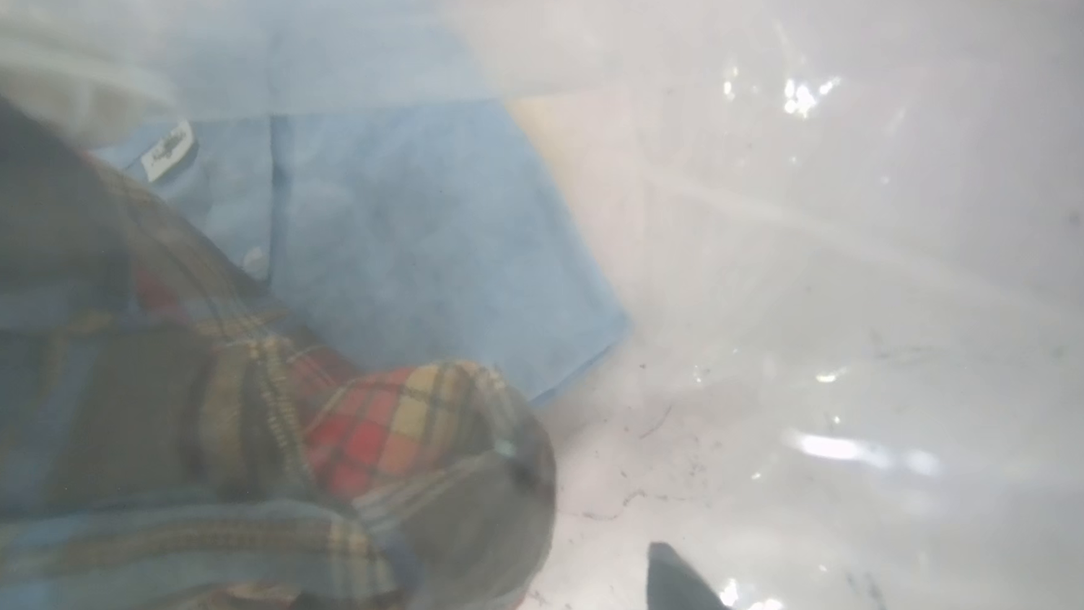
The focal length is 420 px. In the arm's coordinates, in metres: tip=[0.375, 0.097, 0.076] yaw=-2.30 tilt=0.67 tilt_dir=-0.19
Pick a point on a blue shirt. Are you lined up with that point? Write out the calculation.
Blue shirt: pixel (424, 226)
Where the gripper would land if lowered straight down: (565, 501)
Error right in the picture ≈ -0.055 m
Error up in the picture ≈ 0.099 m
Picture right, in the arm's axes = (cos(yaw), sin(yaw)) = (cos(-2.30), sin(-2.30)) = (-0.666, -0.746)
Picture up, in the arm's axes = (-sin(yaw), cos(yaw)) = (0.746, -0.666)
Move = error right × picture right + error up × picture up = -0.055 × (-0.666, -0.746) + 0.099 × (0.746, -0.666) = (0.110, -0.025) m
Goal = tip + move = (0.375, 0.097) + (0.110, -0.025) = (0.485, 0.072) m
Length of the move = √(0.110² + (-0.025)²) = 0.113 m
Lined up (within 0.02 m)? 0.113 ≥ 0.02, so no
